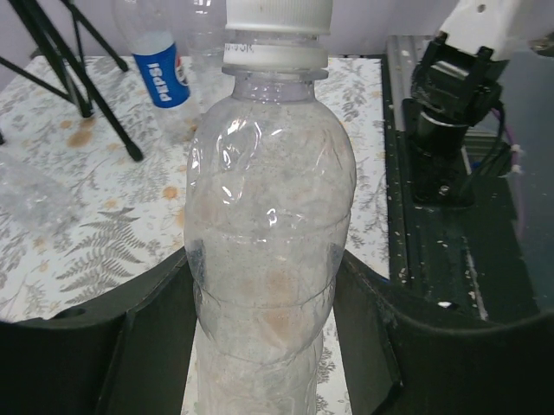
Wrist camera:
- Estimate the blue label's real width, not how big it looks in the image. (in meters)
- Approximately 0.050 metres
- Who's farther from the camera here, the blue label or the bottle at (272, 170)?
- The blue label
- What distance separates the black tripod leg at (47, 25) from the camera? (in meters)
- Approximately 0.396 metres
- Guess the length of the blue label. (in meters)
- Approximately 0.071 metres
